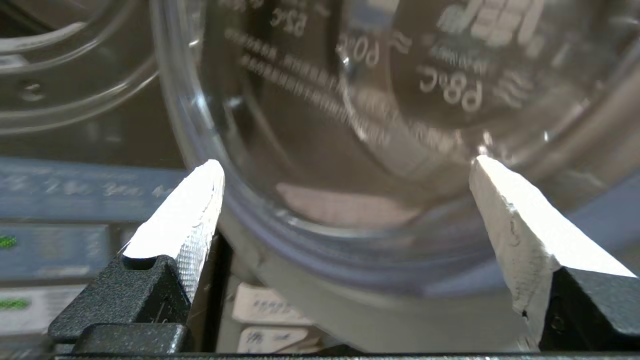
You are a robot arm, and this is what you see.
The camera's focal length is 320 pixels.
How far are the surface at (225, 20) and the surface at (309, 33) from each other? approx. 111 mm
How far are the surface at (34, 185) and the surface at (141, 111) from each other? approx. 181 mm
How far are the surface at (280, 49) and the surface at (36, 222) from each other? approx. 434 mm
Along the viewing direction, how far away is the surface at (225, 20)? approx. 424 mm
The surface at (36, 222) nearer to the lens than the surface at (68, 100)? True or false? false
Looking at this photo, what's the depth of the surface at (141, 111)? approx. 441 mm
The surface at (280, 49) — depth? approx. 456 mm
